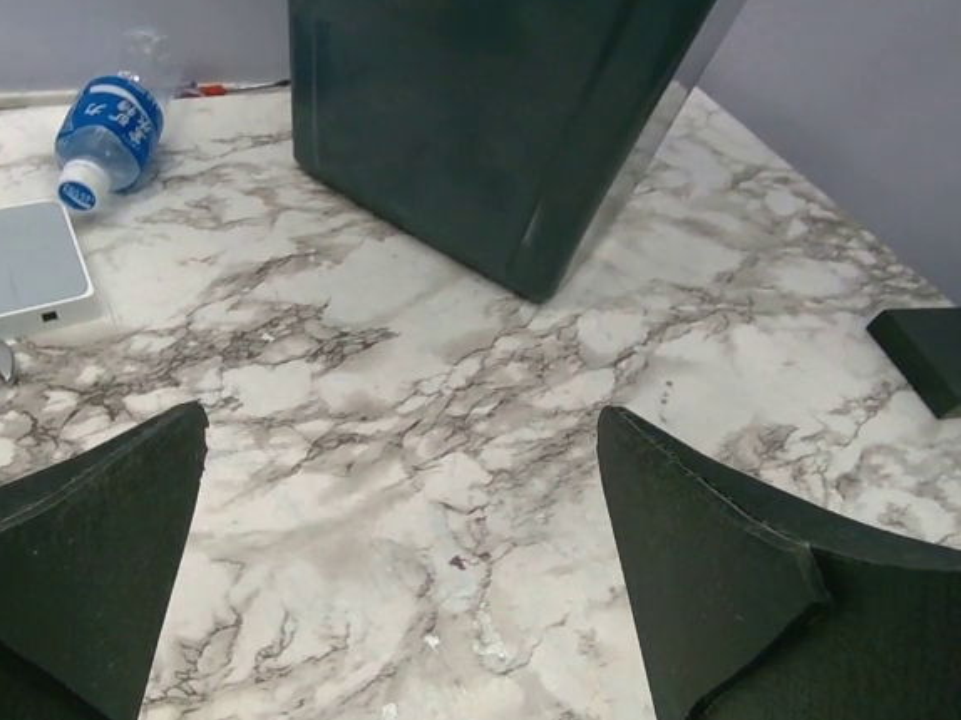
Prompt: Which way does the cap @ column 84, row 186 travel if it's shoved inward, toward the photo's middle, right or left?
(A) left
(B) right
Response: B

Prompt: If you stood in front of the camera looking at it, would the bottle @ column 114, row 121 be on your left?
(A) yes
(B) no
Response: B

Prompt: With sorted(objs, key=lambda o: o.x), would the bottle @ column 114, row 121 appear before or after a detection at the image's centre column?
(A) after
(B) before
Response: B

